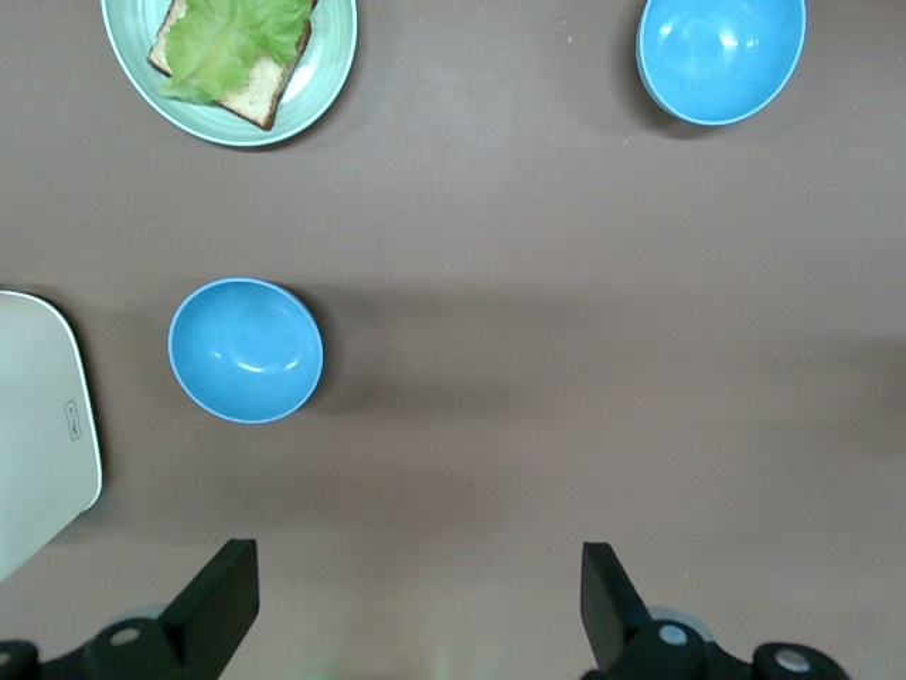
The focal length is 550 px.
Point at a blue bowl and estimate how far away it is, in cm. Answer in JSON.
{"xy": [247, 350], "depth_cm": 53.9}
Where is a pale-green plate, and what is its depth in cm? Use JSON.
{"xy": [133, 21], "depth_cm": 45.1}
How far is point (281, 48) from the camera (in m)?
0.45
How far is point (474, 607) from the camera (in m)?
0.65
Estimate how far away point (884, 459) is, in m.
0.61
